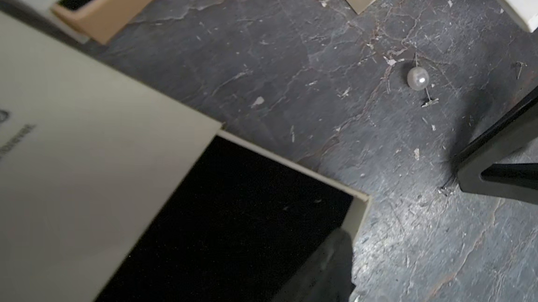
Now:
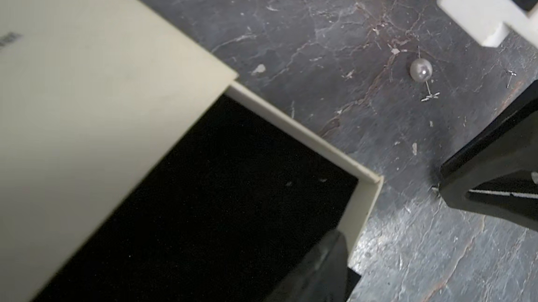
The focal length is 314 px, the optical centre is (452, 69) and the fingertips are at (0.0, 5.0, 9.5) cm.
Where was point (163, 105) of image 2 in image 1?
[158, 163]
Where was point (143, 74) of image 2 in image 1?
[138, 139]
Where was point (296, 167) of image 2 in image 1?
[292, 192]
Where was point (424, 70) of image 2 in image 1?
[421, 78]
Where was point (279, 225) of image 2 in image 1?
[280, 244]
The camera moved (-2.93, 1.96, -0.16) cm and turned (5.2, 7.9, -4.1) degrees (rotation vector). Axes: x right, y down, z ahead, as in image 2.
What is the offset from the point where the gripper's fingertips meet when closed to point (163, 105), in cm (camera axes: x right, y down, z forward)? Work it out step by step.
Match in image 1: (158, 163)
Lens distortion: small
Without the rotation = (158, 163) rotated by (-5.2, -7.9, 4.1) degrees = (43, 186)
Parallax in x = 43 - 163 = -120 px
Pixels from centre = 43 - 452 = -409 px
Depth = (focal length × move right - pixels from centre × move ahead) / parallax = (314 × (-2.93) - (-409) × (-0.16)) / (-120) = (-920.02 - 65.44) / (-120) = -985.46 / (-120) = 8.2 cm
Right of the camera = (x - centre x) × depth / focal length = (163 - 452) × 8.2 / 314 = -7.5 cm
Down from the camera = (y - centre y) × depth / focal length = (105 - 69) × 8.2 / 314 = 0.9 cm
Offset = (right, down, depth) - fingertips = (-7.5, 0.9, 8.2) - (0.0, 5.0, 9.5) = (-7.5, -4.1, -1.3) cm
Between the fingers? no
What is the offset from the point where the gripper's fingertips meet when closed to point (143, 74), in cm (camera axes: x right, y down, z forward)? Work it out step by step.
Match in image 1: (138, 139)
Lens distortion: small
Without the rotation = (138, 139) rotated by (-5.2, -7.9, 4.1) degrees = (20, 156)
Parallax in x = 20 - 143 = -123 px
Pixels from centre = 20 - 452 = -432 px
Depth = (focal length × move right - pixels from centre × move ahead) / parallax = (314 × (-2.93) - (-432) × (-0.16)) / (-123) = (-920.02 - 69.12) / (-123) = -989.14 / (-123) = 8.0 cm
Right of the camera = (x - centre x) × depth / focal length = (143 - 452) × 8.0 / 314 = -7.9 cm
Down from the camera = (y - centre y) × depth / focal length = (74 - 69) × 8.0 / 314 = 0.1 cm
Offset = (right, down, depth) - fingertips = (-7.9, 0.1, 8.0) - (0.0, 5.0, 9.5) = (-7.9, -4.9, -1.5) cm
Between the fingers? no
